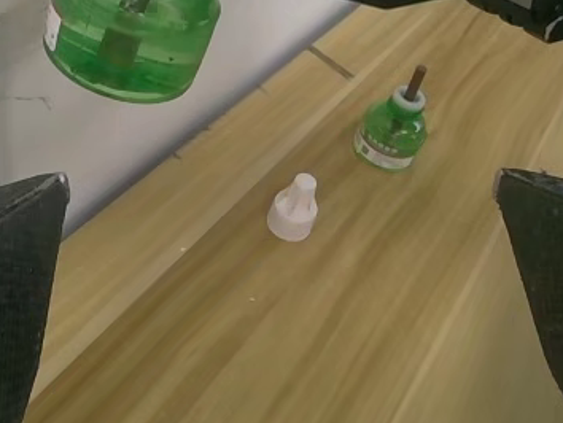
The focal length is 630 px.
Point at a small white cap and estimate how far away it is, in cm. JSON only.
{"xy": [293, 209], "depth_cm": 34.4}
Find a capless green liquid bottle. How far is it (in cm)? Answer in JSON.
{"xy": [392, 129], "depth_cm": 39.2}
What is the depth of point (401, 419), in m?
0.29
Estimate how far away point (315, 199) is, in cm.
37.9
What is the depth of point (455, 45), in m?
0.52
